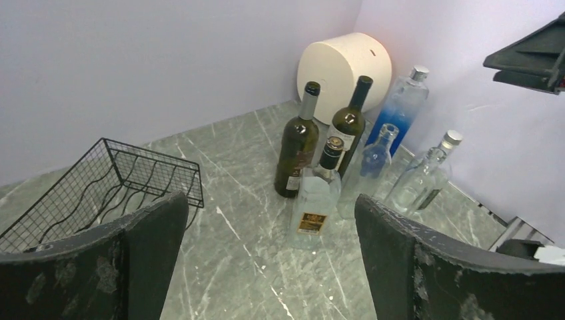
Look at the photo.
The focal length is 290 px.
need to line the fingers up with the black cap located at (312, 86), which way, left or right? Tell me briefly. -> The black cap located at (312, 86)? right.
How much more must the gripper move forward for its fingers to be level with the black cap located at (312, 86) (millimetres)? Roughly is fine. Tell me briefly. -> Around 352 mm to go.
